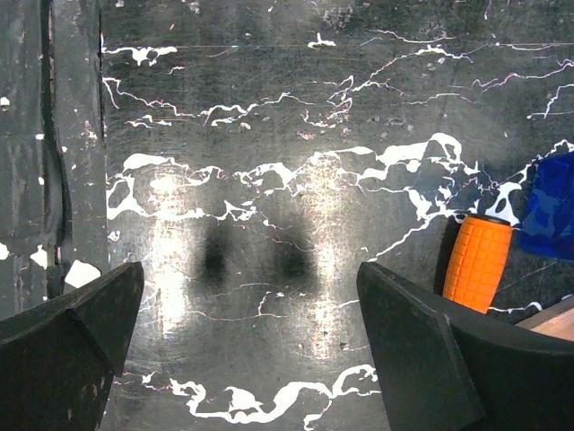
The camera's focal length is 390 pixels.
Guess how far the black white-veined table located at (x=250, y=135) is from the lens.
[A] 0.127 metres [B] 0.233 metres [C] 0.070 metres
[B]
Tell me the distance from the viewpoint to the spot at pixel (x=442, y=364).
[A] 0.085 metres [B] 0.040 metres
[A]
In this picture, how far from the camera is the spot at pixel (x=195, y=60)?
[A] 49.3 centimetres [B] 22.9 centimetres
[B]
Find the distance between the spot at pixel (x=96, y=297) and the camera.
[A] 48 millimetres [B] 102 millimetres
[B]
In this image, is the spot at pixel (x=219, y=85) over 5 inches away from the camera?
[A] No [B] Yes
[B]
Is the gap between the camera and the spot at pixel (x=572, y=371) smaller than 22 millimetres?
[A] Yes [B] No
[B]
